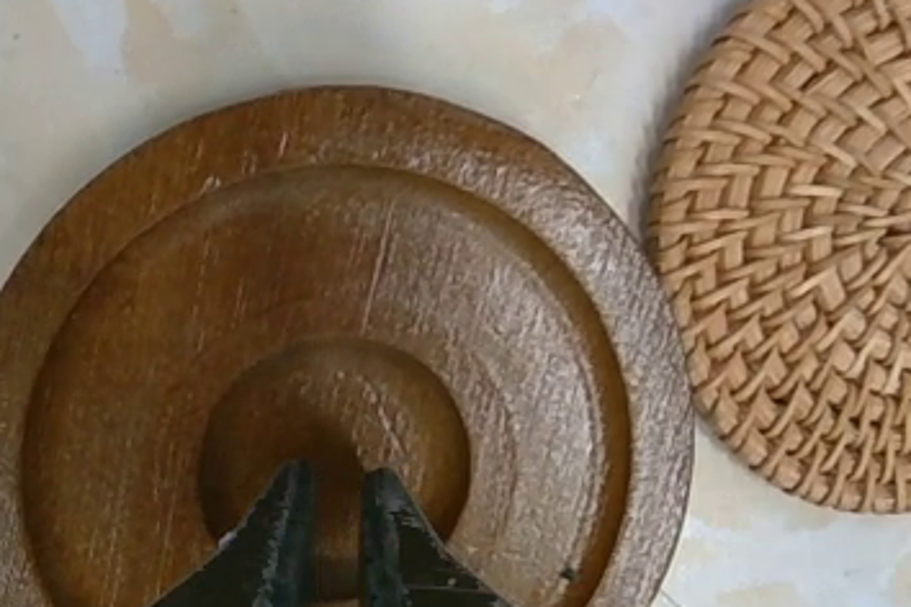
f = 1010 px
### Where would the brown coaster @ (899, 201) land, top or bottom, once the image is given a quarter-turn counterclockwise?
[A] top
[B] bottom
[A] top

### If the camera were level and pointing due south, would the brown coaster @ (899, 201) be toward the west or east?
[A] west
[B] east
[A] west

